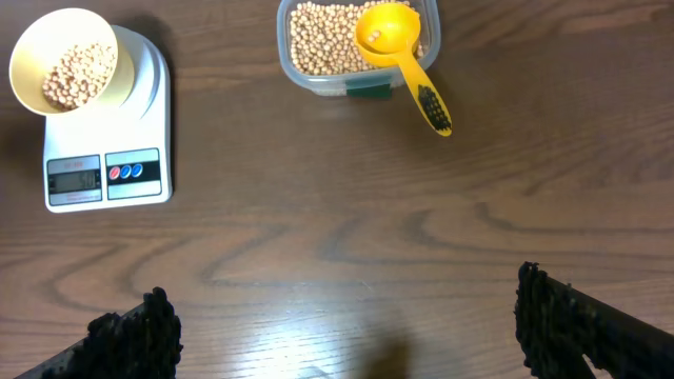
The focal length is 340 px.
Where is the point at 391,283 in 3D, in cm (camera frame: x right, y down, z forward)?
(6.1, 10.2, 36.2)

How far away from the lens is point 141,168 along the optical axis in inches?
15.35

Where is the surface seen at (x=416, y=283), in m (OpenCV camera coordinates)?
(0.087, 0.101, 0.360)

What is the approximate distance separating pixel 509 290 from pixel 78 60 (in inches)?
21.02

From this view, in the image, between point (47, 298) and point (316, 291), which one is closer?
point (316, 291)

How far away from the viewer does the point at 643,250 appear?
0.343 metres

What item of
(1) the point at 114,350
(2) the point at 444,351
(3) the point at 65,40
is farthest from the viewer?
(3) the point at 65,40

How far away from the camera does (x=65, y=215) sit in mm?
411

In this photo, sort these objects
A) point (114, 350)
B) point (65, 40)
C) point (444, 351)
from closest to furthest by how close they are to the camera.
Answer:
point (114, 350)
point (444, 351)
point (65, 40)

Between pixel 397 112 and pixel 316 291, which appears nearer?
pixel 316 291

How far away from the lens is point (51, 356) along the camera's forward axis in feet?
1.261

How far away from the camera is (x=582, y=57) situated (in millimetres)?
382

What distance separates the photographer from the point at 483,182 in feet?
1.213

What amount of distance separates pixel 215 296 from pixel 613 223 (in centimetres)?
42.9

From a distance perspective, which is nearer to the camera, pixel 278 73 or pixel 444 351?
pixel 444 351

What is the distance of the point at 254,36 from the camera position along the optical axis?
426 millimetres

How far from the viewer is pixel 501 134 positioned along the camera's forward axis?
14.81 inches

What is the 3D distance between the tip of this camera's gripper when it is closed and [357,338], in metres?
0.290

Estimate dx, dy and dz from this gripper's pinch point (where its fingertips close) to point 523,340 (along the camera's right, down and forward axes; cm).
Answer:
(4.6, 0.2, -1.4)

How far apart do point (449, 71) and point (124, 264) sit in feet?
1.438

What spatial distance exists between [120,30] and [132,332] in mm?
437

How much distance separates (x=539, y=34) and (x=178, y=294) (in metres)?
0.509

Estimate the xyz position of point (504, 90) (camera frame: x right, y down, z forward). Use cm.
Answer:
(19.4, -11.0, 38.4)

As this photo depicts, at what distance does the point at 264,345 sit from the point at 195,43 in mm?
373

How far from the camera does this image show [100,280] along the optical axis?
39.3 centimetres

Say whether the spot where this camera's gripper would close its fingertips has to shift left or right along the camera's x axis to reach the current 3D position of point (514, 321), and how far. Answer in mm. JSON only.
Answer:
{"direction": "right", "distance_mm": 45}

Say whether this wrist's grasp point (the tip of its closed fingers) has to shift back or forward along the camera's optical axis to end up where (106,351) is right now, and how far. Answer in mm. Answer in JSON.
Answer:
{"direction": "back", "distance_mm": 23}
